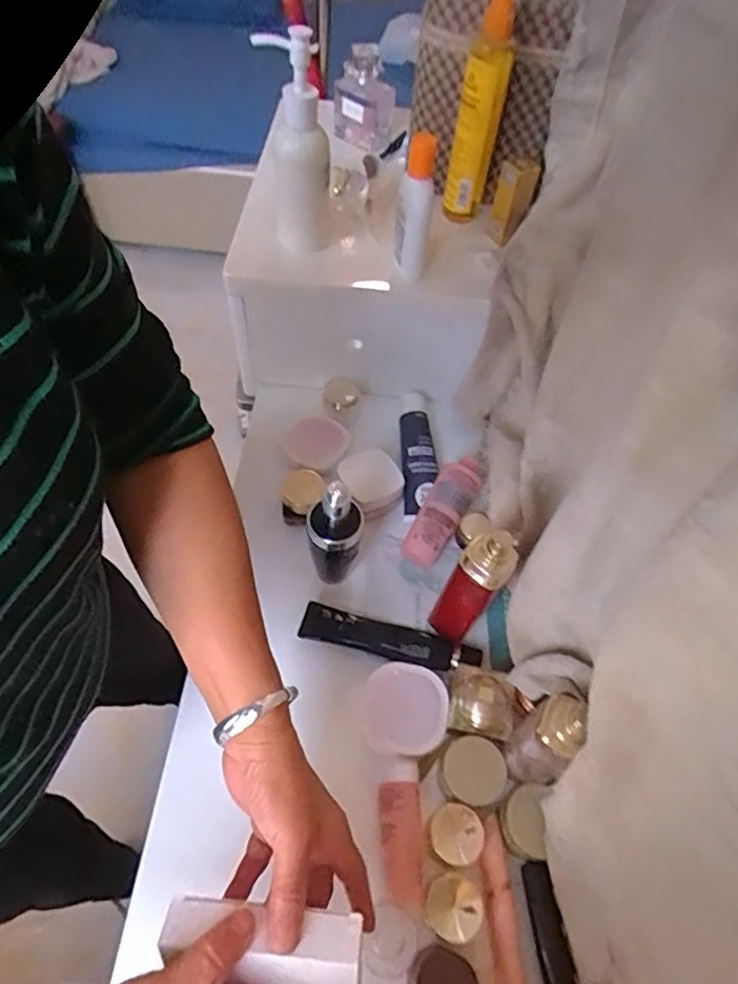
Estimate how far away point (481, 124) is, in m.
0.580
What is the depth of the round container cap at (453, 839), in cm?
43.0
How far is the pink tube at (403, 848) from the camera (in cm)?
44.3
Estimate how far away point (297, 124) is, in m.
0.531
